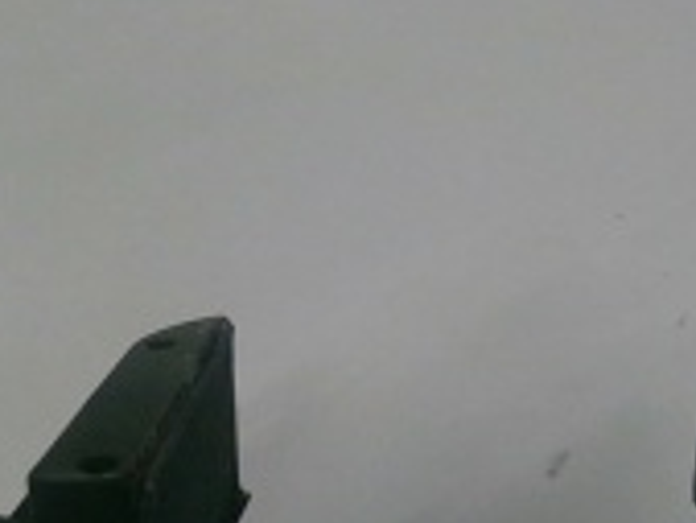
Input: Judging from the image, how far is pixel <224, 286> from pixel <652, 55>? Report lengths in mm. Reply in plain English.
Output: The distance of pixel <224, 286> from pixel <652, 55> is about 108 mm.
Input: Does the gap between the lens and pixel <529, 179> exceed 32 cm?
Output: No
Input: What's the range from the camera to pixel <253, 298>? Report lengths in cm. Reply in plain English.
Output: Pixel <253, 298> sits 15.2 cm from the camera.
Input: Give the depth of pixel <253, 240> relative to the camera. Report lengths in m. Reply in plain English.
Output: Relative to the camera, pixel <253, 240> sits at a depth of 0.162 m.
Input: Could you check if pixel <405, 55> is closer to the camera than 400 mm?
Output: Yes
